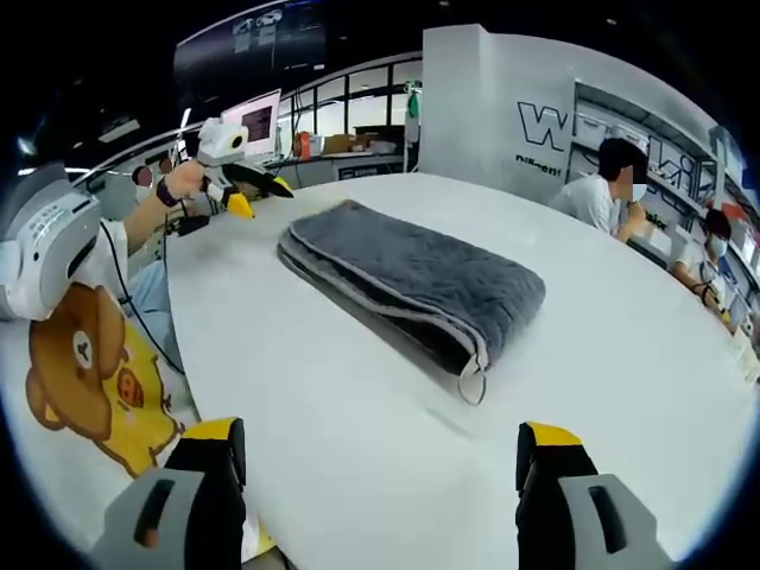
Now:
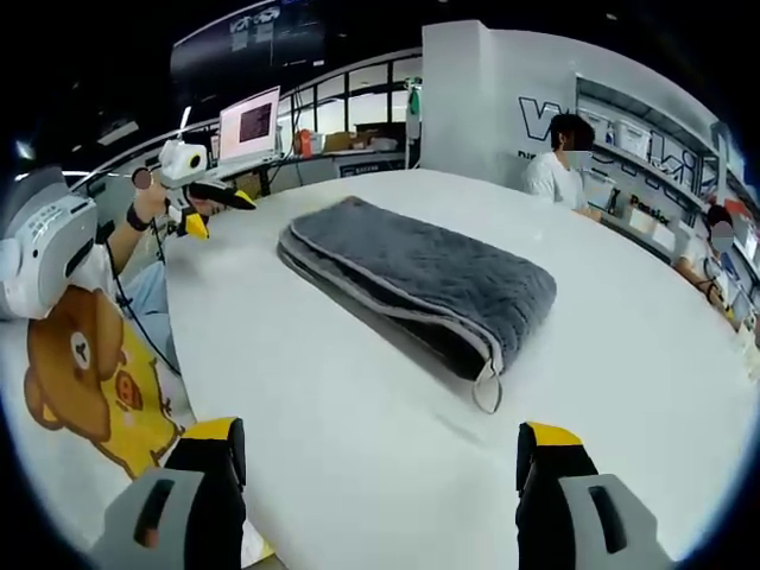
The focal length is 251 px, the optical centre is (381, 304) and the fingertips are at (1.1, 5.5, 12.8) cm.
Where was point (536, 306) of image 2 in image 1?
[524, 306]
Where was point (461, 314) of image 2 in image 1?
[449, 312]
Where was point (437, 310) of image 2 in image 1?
[427, 309]
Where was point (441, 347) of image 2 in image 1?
[430, 344]
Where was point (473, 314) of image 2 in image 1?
[461, 312]
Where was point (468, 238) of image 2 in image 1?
[461, 241]
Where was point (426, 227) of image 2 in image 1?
[420, 230]
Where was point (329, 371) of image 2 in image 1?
[326, 366]
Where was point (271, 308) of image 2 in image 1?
[271, 306]
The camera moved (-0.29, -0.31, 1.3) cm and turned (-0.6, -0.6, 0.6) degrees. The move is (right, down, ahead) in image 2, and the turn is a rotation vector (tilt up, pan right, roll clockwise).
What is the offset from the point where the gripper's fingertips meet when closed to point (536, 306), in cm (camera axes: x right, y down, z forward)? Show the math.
In image 1: (524, 306)
Lens distortion: too large to triangulate
Depth ≈ 18.9 cm
Right of the camera ≈ 13.5 cm
Down from the camera ≈ 0.1 cm
From the fingertips = (right, down, depth) - fingertips = (13.5, 0.1, 18.9) - (1.1, 5.5, 12.8) = (12.4, -5.4, 6.1) cm
Between the fingers? no
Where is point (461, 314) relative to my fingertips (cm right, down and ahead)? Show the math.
In image 1: (449, 312)
Lens distortion: small
Corrected for the turn = (449, 312) rotated by (0.6, 0.6, -0.6) degrees = (452, 309)
Disparity in x = 452 - 461 = -9 px, too small to triangulate
Depth ≈ 17.8 cm
Right of the camera = (x - centre x) × depth / focal length = (461 - 381) × 17.8 / 251 = 5.7 cm
Down from the camera = (y - centre y) × depth / focal length = (314 - 304) × 17.8 / 251 = 0.7 cm
From the fingertips = (right, down, depth) - fingertips = (5.7, 0.7, 17.8) - (1.1, 5.5, 12.8) = (4.6, -4.8, 5.0) cm
Between the fingers? no
